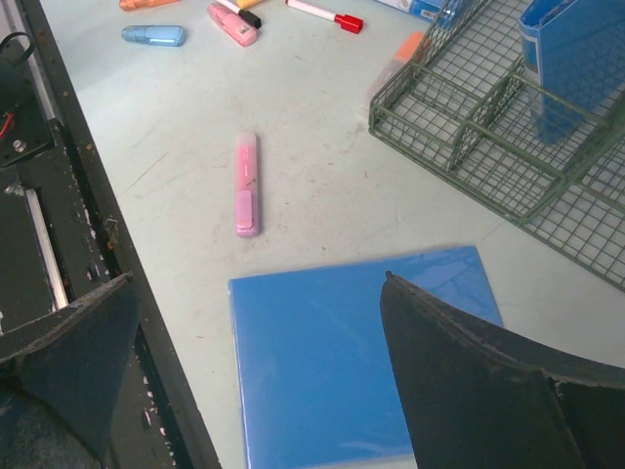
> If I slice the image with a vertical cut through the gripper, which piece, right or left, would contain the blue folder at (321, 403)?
right
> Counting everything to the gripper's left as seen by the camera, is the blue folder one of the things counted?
no
